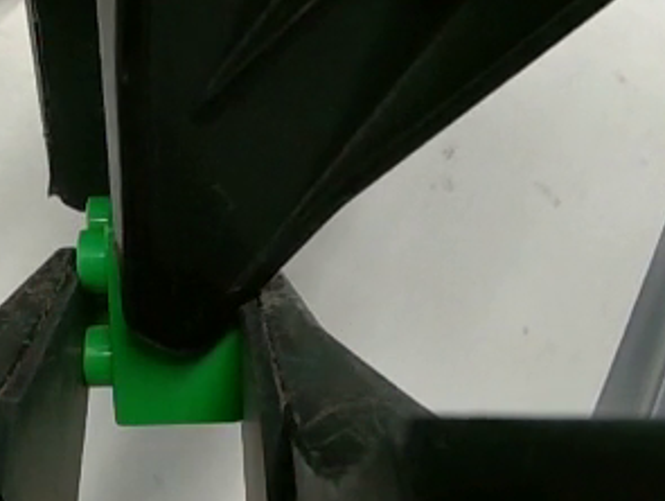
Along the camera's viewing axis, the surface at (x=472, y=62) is 0.108 m out.
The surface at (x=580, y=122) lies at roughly 0.442 m from the camera.
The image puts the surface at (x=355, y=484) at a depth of 0.043 m.
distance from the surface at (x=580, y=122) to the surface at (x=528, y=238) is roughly 0.076 m
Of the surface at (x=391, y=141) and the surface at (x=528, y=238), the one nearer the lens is the surface at (x=391, y=141).
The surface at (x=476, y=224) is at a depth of 0.392 m.
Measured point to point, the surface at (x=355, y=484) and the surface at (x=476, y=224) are 0.354 m apart.
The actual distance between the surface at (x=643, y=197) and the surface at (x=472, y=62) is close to 0.359 m.
